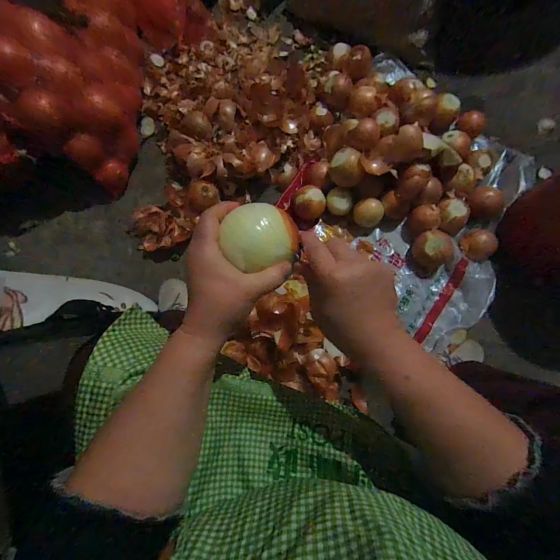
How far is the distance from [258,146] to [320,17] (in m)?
0.606

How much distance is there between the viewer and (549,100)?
1045 mm

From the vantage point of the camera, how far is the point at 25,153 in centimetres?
71.9

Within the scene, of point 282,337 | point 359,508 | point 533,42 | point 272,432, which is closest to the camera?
point 359,508

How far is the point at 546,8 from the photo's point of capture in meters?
0.983

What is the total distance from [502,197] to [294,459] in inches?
35.06

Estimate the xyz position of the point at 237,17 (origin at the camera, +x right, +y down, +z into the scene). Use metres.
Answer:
(-0.158, -0.975, 1.050)

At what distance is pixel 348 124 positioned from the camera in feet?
2.726

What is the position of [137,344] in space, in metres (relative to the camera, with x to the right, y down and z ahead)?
(-0.164, 0.074, 0.325)

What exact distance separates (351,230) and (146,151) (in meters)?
0.721

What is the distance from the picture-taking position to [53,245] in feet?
2.857

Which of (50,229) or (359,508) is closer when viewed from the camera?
(359,508)

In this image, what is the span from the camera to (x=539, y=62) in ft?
3.427

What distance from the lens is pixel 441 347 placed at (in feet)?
2.486

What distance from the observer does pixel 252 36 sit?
1.034m

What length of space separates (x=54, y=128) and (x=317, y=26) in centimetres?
95.4

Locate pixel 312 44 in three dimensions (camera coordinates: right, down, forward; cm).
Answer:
(11.9, -85.0, 102.3)

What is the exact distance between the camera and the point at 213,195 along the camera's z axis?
0.826m

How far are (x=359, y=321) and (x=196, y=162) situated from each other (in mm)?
767

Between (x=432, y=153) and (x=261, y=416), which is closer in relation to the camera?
(x=261, y=416)

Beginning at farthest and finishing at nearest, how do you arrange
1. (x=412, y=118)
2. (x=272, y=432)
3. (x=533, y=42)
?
(x=533, y=42) > (x=412, y=118) > (x=272, y=432)

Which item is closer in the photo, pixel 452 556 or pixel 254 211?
pixel 452 556

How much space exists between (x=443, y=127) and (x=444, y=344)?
0.695 m
